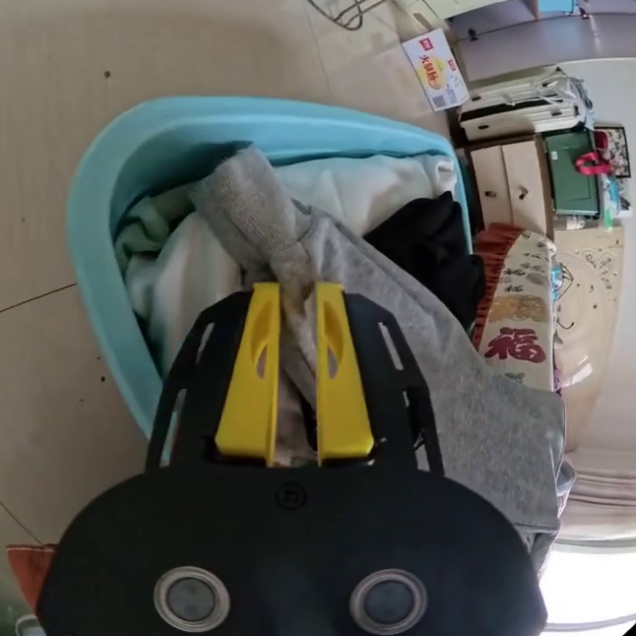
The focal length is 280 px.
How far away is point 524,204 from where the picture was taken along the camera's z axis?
1207 millimetres

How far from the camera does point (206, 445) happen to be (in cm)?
6.4

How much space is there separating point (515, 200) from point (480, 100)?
0.63 m

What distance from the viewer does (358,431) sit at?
7.0 centimetres

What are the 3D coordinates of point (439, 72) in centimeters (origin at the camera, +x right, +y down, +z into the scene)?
(64.6, -119.1, 94.9)

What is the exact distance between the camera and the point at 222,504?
1.90 inches

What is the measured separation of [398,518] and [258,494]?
29mm

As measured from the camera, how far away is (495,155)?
1.20 meters

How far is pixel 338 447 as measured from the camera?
2.63 inches

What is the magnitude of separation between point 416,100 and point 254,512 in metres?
1.51

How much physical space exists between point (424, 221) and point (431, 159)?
0.16 m

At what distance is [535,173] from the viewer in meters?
1.10

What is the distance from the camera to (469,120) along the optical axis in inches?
48.93

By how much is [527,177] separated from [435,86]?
70.1 centimetres

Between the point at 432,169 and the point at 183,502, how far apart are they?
1.748ft

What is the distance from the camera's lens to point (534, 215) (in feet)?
3.92

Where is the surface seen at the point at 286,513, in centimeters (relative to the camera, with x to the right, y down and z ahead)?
(-0.5, 4.0, 4.8)

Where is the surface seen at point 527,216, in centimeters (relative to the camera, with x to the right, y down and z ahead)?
(118.4, -51.8, 122.0)
